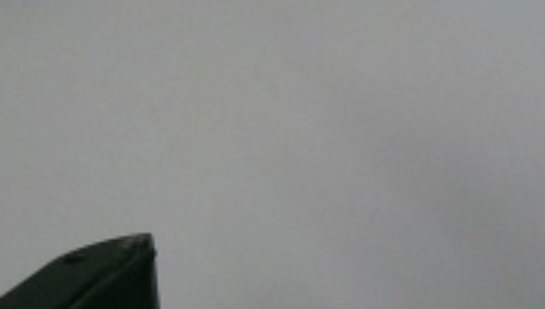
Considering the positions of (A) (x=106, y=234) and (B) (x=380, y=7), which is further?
(B) (x=380, y=7)

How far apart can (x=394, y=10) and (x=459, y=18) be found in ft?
0.072

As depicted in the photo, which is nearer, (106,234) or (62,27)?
(106,234)

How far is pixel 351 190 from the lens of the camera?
6.63 inches

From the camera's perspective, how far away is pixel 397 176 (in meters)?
0.168

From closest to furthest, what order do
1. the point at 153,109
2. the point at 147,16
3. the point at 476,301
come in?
1. the point at 476,301
2. the point at 153,109
3. the point at 147,16

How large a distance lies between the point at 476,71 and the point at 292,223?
73mm

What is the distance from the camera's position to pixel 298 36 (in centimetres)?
21.4

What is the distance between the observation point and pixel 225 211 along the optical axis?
17.4 cm

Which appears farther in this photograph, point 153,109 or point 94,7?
point 94,7

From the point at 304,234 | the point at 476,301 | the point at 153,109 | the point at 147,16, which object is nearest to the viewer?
the point at 476,301

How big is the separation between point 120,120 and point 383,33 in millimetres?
86

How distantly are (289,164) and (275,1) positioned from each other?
74 millimetres

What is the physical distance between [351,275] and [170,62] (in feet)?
0.337

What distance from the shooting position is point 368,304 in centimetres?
14.6

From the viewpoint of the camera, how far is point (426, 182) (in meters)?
0.164

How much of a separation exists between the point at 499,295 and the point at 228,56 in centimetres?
11.9

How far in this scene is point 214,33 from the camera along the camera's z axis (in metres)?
0.224

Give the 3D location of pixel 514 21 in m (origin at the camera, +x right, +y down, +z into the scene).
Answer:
(0.077, -0.043, 0.196)

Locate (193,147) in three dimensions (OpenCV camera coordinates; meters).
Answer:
(-0.022, -0.002, 0.192)

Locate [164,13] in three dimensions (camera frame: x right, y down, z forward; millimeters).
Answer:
(-36, -49, 237)

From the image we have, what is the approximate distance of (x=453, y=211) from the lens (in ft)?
0.513

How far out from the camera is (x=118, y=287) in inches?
3.19
